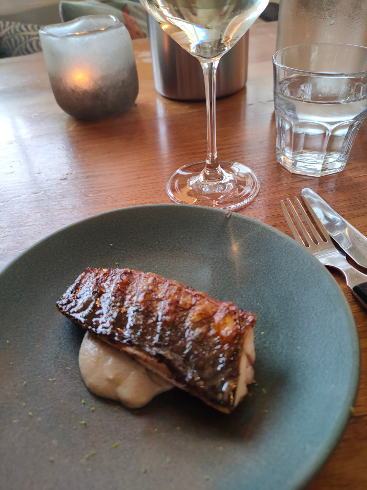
Query: Before I do anything, I need to know how wide the grilled mackerel fillet is. Report lengths in inches.
Result: 1.8 inches
Query: Tell me if the frosted glass candle holder would slide into a 5 inches opening without touching the sides.
Result: yep
Query: What would a ruler say the wine glass base is, lengthwise? Report lengths in inches.
Result: 2.8 inches
Query: closest to cam between the frosted glass candle holder and the wine glass stem?
Result: the wine glass stem
Query: In the real world, how long is the wine glass stem? Report lengths in inches.
Result: 3.5 inches
Query: How far apart are the frosted glass candle holder near 90,66 and the wine glass stem near 212,141 in real space, point to point? Report lengths in inches.
Result: 6.2 inches
Query: What's the depth of the fork tine near 301,224 in this frame? Report lengths in inches.
Result: 12.9 inches
